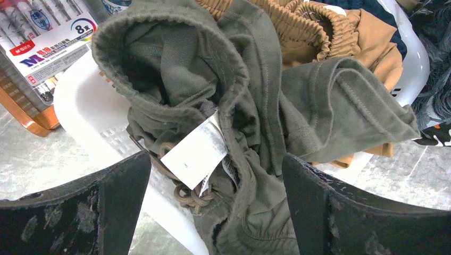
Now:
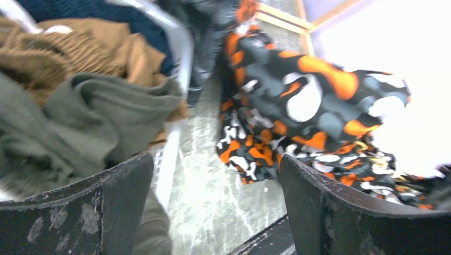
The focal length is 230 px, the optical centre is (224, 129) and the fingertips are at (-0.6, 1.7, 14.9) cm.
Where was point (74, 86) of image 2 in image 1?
[336, 69]
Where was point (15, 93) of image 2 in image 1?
[272, 51]
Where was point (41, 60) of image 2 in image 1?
[309, 32]
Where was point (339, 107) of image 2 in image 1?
out of view
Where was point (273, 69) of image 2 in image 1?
out of view
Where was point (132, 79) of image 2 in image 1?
[384, 89]
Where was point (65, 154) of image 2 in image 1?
[270, 125]
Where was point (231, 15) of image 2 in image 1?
out of view
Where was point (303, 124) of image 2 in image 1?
out of view
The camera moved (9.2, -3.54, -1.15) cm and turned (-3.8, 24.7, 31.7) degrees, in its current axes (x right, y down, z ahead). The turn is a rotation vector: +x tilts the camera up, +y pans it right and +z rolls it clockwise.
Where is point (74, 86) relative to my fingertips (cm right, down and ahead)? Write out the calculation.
Match in image 1: (336, 69)
Lens distortion: small
Corrected for the turn = (336, 69) rotated by (3.8, -24.7, -31.7) degrees = (186, 36)
Parallax in x = 186 − 74 = 112 px
Pixels from centre = 186 − 224 = -38 px
Depth = (focal length × move right − pixels from centre × move ahead) / parallax = (230 × 9.2 − (-38) × (-1.15)) / 112 = (2116 − 43.7) / 112 = 2072.3 / 112 = 18.5 cm
Right of the camera ≈ -12.2 cm
Down from the camera ≈ -3.5 cm
From the fingertips = (right, down, depth) − fingertips = (-12.2, -3.5, 18.5) − (-0.6, 1.7, 14.9) = (-11.6, -5.2, 3.6) cm
Would closing now pinch that exact spot? no
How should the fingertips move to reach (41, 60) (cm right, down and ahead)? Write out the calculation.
Match in image 1: (309, 32)
Lens distortion: small
Corrected for the turn = (309, 32) rotated by (3.8, -24.7, -31.7) degrees = (144, 11)
Parallax in x = 144 − 41 = 103 px
Pixels from centre = 144 − 224 = -80 px
Depth = (focal length × move right − pixels from centre × move ahead) / parallax = (230 × 9.2 − (-80) × (-1.15)) / 103 = (2116 − 92) / 103 = 2024 / 103 = 19.7 cm
Right of the camera ≈ -16.0 cm
Down from the camera ≈ -5.9 cm
From the fingertips = (right, down, depth) − fingertips = (-16.0, -5.9, 19.7) − (-0.6, 1.7, 14.9) = (-15.4, -7.6, 4.8) cm
Would closing now pinch that exact spot? no
